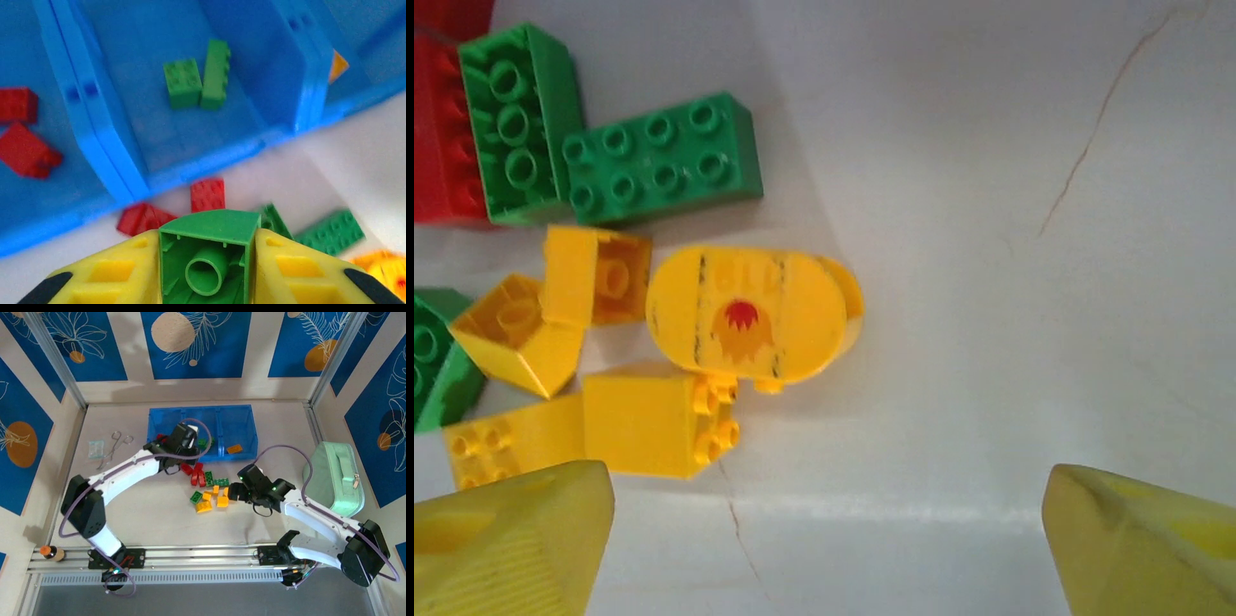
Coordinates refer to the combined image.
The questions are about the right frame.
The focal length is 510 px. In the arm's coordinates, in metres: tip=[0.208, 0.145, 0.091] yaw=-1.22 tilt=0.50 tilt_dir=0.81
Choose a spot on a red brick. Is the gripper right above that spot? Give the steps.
Red brick: at (439, 116)
Going straight down, the gripper lands at: (884, 403)
Offset right in the image: about -0.150 m
Offset up in the image: about 0.099 m
Image right, in the arm's axes = (cos(yaw), sin(yaw)) = (cos(-1.22), sin(-1.22)) = (0.344, -0.939)
Image up, in the arm's axes = (-sin(yaw), cos(yaw)) = (0.939, 0.344)
Move = offset right * image right + offset up * image up = -0.150 * (0.344, -0.939) + 0.099 * (0.939, 0.344) = (0.041, 0.175) m
Goal = tip + move = (0.208, 0.145) + (0.041, 0.175) = (0.249, 0.320) m
Distance to move = sqrt(0.041^2 + 0.175^2) = 0.180 m
Lined up (within 0.02 m)? 0.180 >= 0.02, so no
